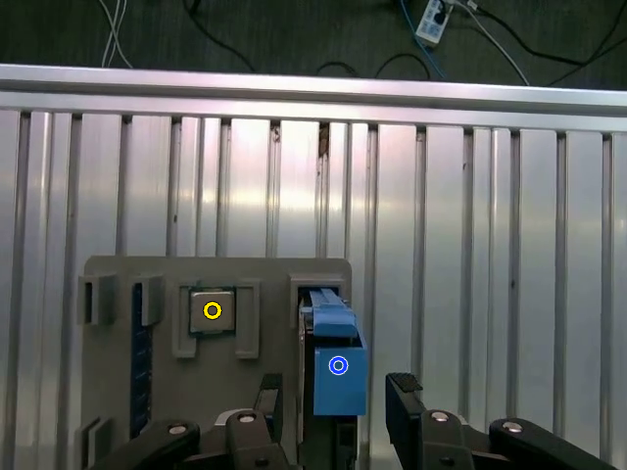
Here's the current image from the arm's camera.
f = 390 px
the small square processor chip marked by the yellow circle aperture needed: 3cm.
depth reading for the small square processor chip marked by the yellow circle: 29cm.
